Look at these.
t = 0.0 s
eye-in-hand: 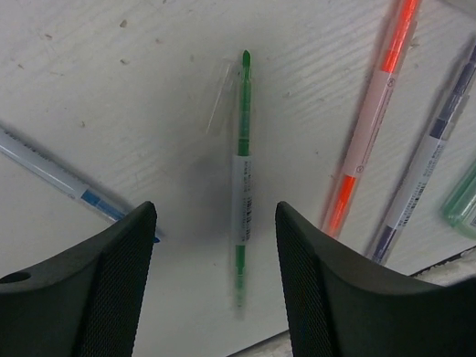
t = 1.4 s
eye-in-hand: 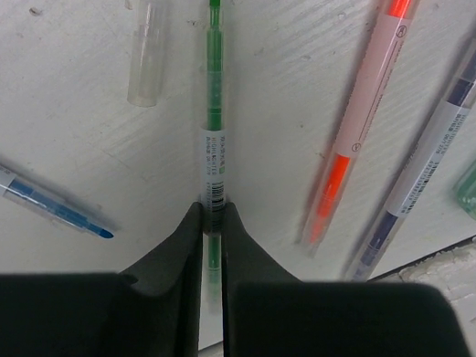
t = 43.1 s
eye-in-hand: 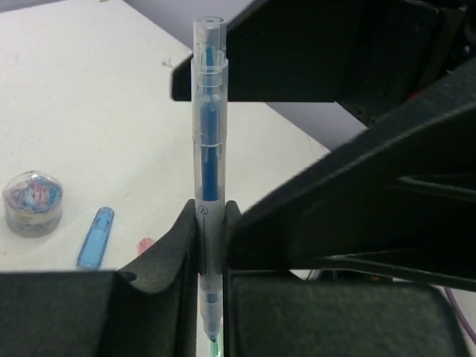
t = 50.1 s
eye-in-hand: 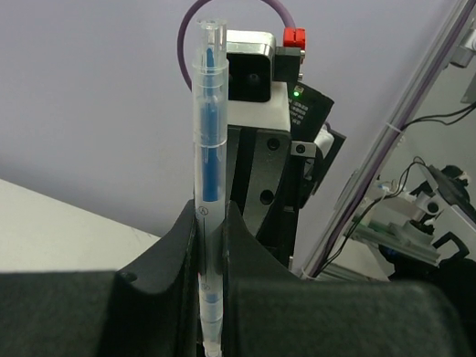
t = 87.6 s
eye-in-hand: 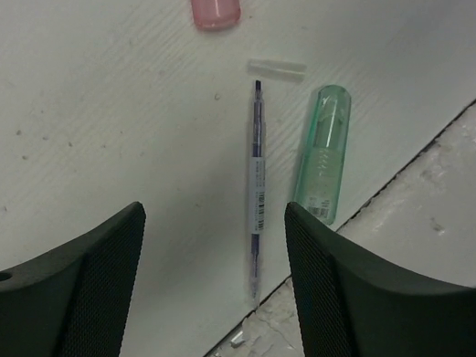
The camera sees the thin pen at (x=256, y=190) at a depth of 222 millimetres.
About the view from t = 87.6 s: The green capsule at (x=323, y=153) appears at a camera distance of 210 millimetres.
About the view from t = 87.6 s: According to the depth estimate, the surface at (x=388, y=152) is 223 millimetres from the camera.
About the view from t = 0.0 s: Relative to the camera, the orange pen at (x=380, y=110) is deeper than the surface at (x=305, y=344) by 58 millimetres.
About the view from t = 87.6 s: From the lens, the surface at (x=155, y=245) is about 229 millimetres away.
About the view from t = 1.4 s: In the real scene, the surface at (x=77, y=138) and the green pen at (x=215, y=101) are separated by 55 millimetres, point to point.
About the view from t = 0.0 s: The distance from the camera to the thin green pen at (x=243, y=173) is 172 millimetres.
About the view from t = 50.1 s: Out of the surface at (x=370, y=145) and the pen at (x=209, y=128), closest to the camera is the pen at (x=209, y=128).
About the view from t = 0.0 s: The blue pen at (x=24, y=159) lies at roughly 169 millimetres from the camera.
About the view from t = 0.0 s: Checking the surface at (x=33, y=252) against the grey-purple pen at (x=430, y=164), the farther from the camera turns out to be the surface at (x=33, y=252).
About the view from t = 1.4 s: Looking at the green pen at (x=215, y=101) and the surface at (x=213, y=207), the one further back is the surface at (x=213, y=207).
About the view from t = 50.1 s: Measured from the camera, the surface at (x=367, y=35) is 673 millimetres away.
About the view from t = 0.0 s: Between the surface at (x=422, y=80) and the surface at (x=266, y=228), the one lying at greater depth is the surface at (x=266, y=228).
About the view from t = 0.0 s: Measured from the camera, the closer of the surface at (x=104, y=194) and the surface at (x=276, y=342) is the surface at (x=104, y=194).
